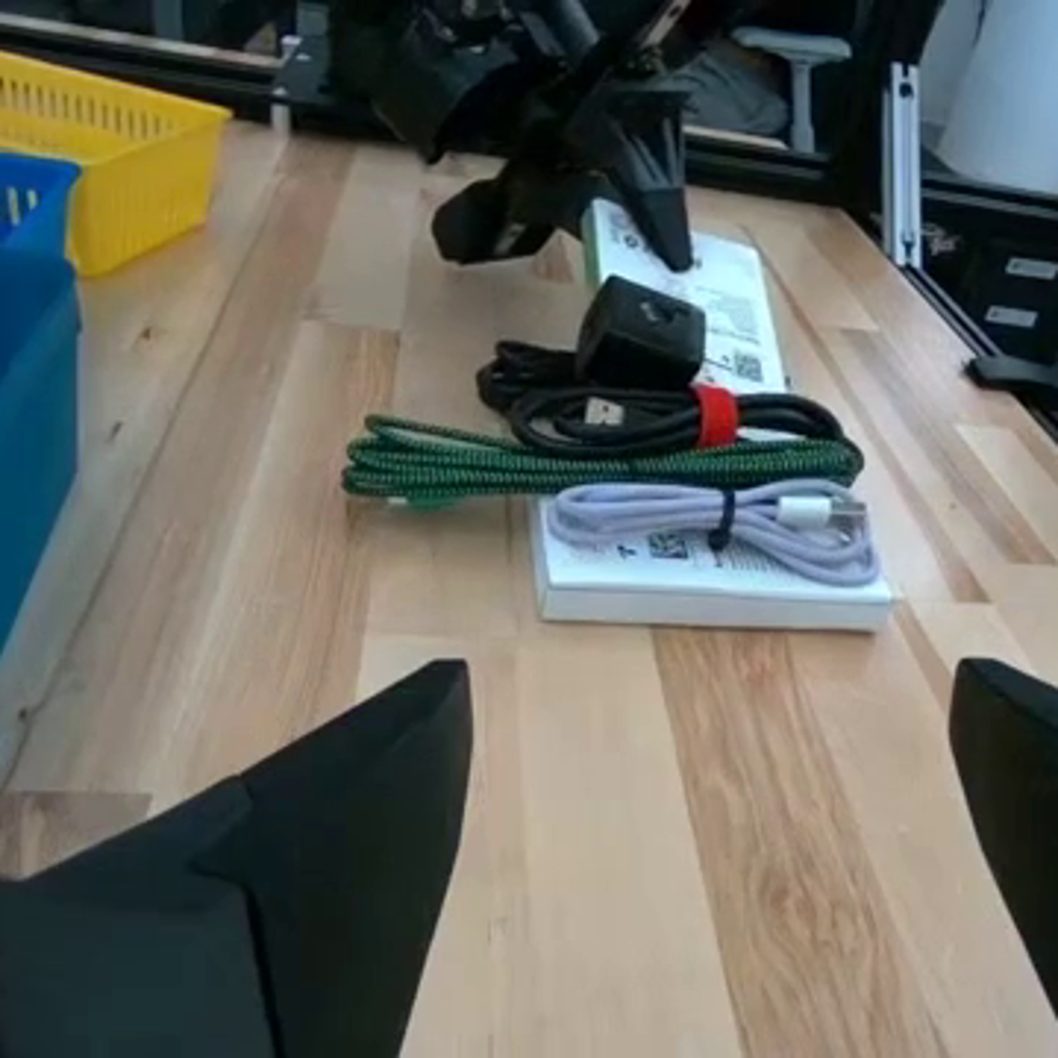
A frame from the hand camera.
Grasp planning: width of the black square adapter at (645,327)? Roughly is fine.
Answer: 0.05 m
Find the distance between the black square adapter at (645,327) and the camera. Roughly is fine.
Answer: 0.38 m
